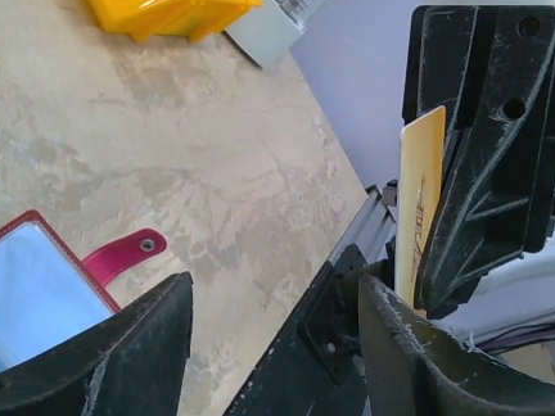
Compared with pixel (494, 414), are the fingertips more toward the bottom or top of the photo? The fingertips are closer to the top edge than pixel (494, 414).
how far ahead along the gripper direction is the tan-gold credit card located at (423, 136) I'd say 3.5 centimeters.
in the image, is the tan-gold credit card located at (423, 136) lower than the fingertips No.
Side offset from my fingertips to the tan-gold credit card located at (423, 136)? 4.5 centimeters to the right, roughly.
